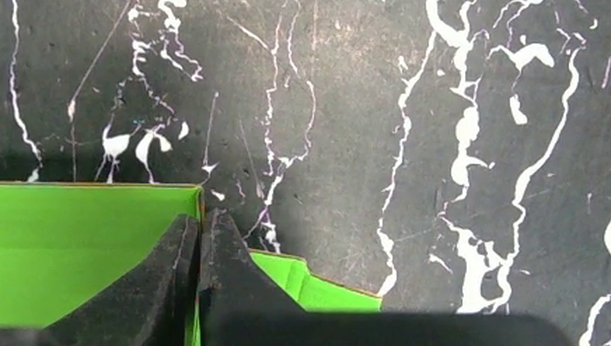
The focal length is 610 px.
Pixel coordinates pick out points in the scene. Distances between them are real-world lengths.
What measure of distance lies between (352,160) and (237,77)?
0.05 m

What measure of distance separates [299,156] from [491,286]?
0.09 meters

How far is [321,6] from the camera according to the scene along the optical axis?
0.21 metres

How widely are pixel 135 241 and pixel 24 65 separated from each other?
0.274ft

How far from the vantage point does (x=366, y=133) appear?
0.22 meters

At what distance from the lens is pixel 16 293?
16.2 cm

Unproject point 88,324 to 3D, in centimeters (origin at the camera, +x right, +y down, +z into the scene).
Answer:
(-2.8, 2.0, 7.7)

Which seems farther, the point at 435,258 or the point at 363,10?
the point at 435,258

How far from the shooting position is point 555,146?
24.0 cm

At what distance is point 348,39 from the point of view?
0.22 meters

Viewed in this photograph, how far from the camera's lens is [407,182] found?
9.11 inches

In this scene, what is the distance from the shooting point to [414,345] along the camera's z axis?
0.03 meters

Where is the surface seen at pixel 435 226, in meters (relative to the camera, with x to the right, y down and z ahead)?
(0.048, 0.020, 0.237)

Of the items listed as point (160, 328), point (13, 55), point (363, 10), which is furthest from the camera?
point (363, 10)

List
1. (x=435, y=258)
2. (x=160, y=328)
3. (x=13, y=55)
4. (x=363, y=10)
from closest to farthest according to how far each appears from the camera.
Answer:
(x=160, y=328), (x=13, y=55), (x=363, y=10), (x=435, y=258)

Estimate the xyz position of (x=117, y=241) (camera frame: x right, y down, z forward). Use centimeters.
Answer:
(-5.0, 1.8, 15.7)

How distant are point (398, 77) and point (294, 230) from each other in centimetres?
6.7

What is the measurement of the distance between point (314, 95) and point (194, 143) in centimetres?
4.6

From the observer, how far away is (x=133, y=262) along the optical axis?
16.2 centimetres

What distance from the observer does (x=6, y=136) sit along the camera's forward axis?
0.20 m

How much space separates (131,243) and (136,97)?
2.61 inches

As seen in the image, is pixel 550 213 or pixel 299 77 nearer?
pixel 299 77
